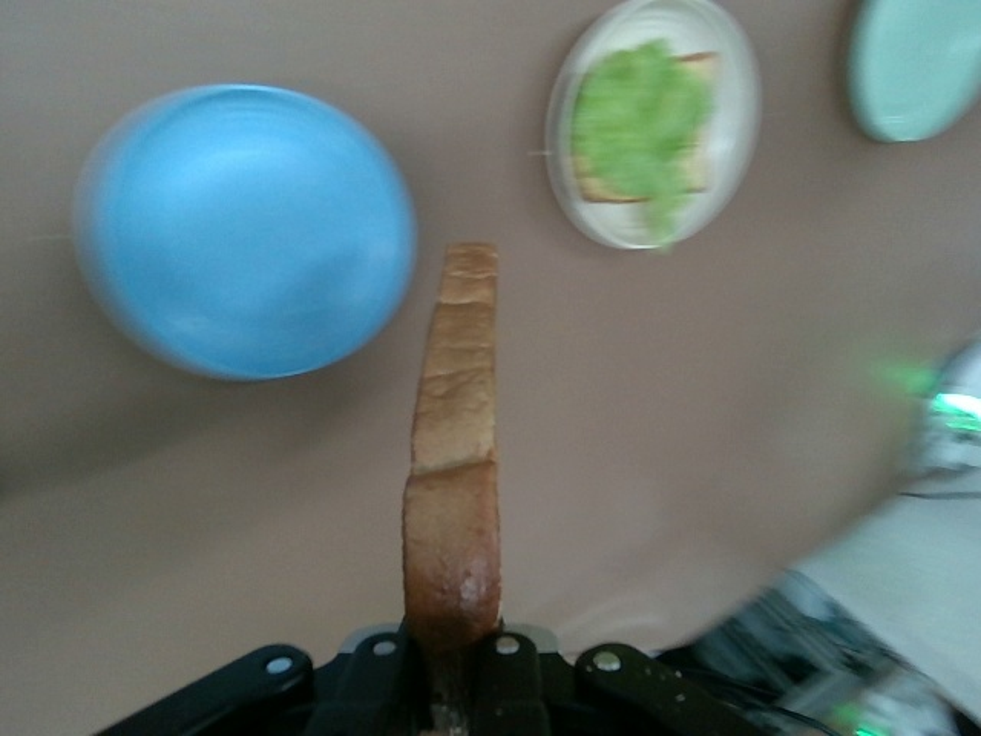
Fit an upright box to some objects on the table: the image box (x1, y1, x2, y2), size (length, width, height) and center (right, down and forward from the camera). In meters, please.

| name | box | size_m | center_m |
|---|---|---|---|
| blue bowl | [74, 84, 415, 380] | [0.215, 0.196, 0.023] | [-0.162, -0.088, 0.417] |

